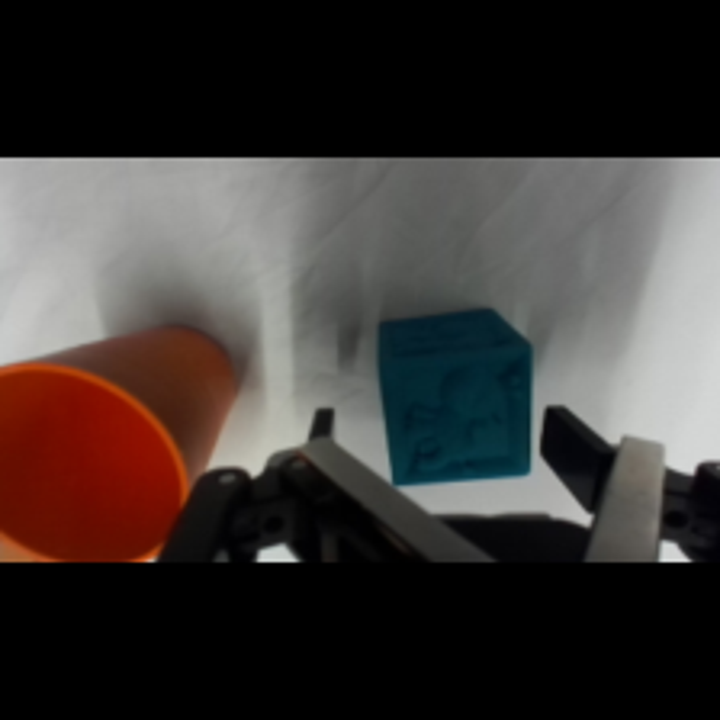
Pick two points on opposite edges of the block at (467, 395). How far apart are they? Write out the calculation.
Actual size ~ 5.3 cm
Opposite edges: (385, 401), (532, 391)
Size in the image = sqrt((532 - 385)**2 + (401 - 391)**2) = 147 px
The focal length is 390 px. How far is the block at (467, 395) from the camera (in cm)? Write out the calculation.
Depth = focal length * actual size / size in the image = 390 * 5.3 / 147 = 14.1 cm
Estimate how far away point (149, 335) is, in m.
0.157
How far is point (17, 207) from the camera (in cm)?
17.4
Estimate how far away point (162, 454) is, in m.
0.187
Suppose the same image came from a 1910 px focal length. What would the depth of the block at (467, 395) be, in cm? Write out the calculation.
Depth = focal length * actual size / size in the image = 1910 * 5.3 / 147 = 68.9 cm
